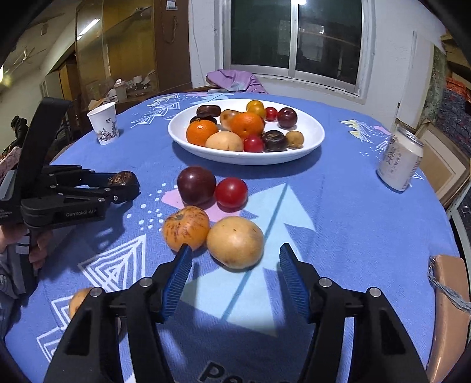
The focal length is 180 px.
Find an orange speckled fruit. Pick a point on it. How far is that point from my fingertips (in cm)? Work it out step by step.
Where the fingertips would meet: at (238, 251), depth ≈ 12.9 cm
Orange speckled fruit: at (186, 227), depth ≈ 13.2 cm
Ahead = object depth − fingertip depth = 13.2 − 12.9 = 0.3 cm
Right of the fingertips ≈ -3.9 cm
Down from the fingertips ≈ -1.7 cm
Straight-line distance = √(ahead² + right² + down²) = √(0.3² + (-3.9)² + (-1.7)²) = 4.3 cm
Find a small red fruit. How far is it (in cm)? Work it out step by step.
Pixel: (231, 192)
Edge pixels: (214, 195), (248, 195)
Size in the image = 248 − 214 = 34 px
True size ≈ 3.2 cm
Distance = focal length × true size ÷ size in the image = 180 × 3.2 ÷ 34 = 16.9 cm
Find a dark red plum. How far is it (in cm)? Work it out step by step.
Pixel: (196, 186)
Edge pixels: (177, 186), (215, 188)
Size in the image = √((215 − 177)² + (188 − 186)²) = 38 px
True size ≈ 3.8 cm
Distance = focal length × true size ÷ size in the image = 180 × 3.8 ÷ 38 = 18.0 cm
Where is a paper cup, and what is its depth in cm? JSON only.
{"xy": [104, 124], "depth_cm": 28.5}
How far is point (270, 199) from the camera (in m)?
0.19
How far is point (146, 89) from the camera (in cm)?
106.6
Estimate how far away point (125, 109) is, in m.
0.99
